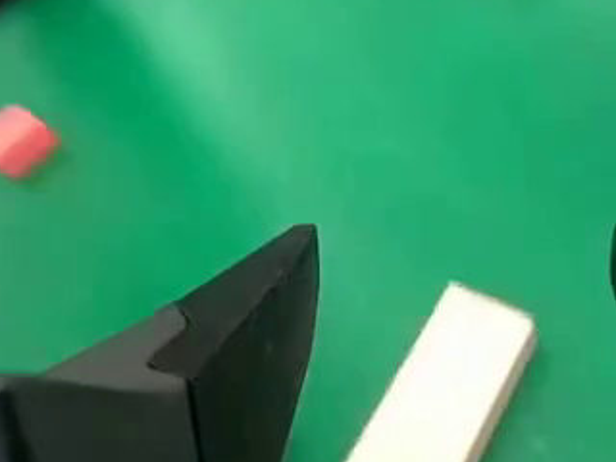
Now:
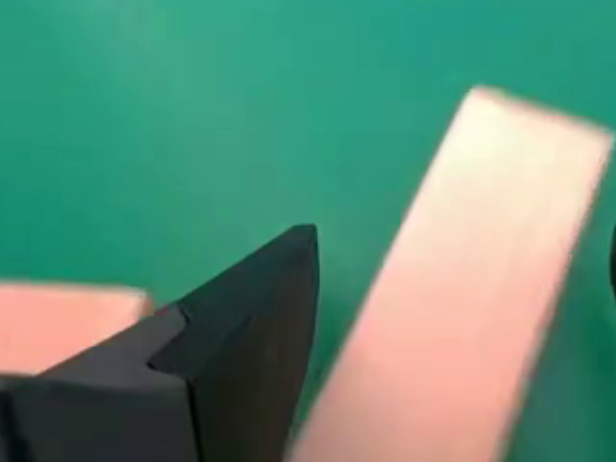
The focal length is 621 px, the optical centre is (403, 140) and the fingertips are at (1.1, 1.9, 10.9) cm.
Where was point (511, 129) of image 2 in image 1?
[472, 309]
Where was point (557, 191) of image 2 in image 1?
[497, 353]
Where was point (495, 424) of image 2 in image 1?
out of view
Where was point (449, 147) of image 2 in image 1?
[433, 318]
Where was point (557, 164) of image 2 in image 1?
[497, 334]
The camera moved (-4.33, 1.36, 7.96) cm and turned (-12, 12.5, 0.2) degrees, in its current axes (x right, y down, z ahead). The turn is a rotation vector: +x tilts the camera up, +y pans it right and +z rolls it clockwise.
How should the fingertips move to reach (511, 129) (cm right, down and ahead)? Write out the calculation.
In image 1: (472, 309)
Lens distortion: small
Corrected for the turn = (472, 309) rotated by (12, -12.5, -0.2) degrees = (336, 174)
Disparity in x = 336 − 511 = -175 px
Pixels from centre = 336 − 403 = -67 px
Depth = (focal length × move right − pixels from centre × move ahead) ÷ disparity = (621 × (-4.33) − (-67) × 7.96) ÷ (-175) = (-2688.93 − (-533.32)) ÷ (-175) = -2155.61 ÷ (-175) = 12.3 cm
Right of the camera = (x − centre x) × depth ÷ focal length = (511 − 403) × 12.3 ÷ 621 = 2.1 cm
Down from the camera = (y − centre y) × depth ÷ focal length = (129 − 140) × 12.3 ÷ 621 = -0.2 cm
Offset = (right, down, depth) − fingertips = (2.1, -0.2, 12.3) − (1.1, 1.9, 10.9) = (1.0, -2.1, 1.4) cm
Would the fingertips close on that exact spot? no
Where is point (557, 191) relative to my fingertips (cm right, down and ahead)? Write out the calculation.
In image 1: (497, 353)
Lens distortion: small
Corrected for the turn = (497, 353) rotated by (12, -12.5, -0.2) degrees = (360, 214)
Disparity in x = 360 − 557 = -197 px
Pixels from centre = 360 − 403 = -43 px
Depth = (focal length × move right − pixels from centre × move ahead) ÷ disparity = (621 × (-4.33) − (-43) × 7.96) ÷ (-197) = (-2688.93 − (-342.28)) ÷ (-197) = -2346.65 ÷ (-197) = 11.9 cm
Right of the camera = (x − centre x) × depth ÷ focal length = (557 − 403) × 11.9 ÷ 621 = 3.0 cm
Down from the camera = (y − centre y) × depth ÷ focal length = (191 − 140) × 11.9 ÷ 621 = 1.0 cm
Offset = (right, down, depth) − fingertips = (3.0, 1.0, 11.9) − (1.1, 1.9, 10.9) = (1.9, -0.9, 1.0) cm
Would the fingertips close on that exact spot? maybe
